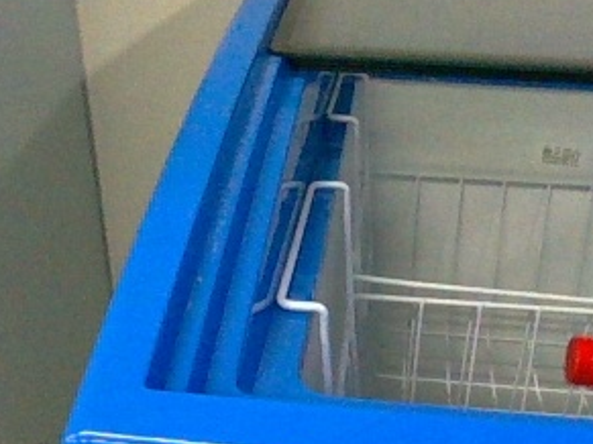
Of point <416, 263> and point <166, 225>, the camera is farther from point <416, 263>.
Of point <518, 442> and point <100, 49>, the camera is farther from point <100, 49>.
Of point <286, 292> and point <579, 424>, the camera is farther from point <286, 292>.
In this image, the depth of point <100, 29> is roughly eighty-one centimetres.
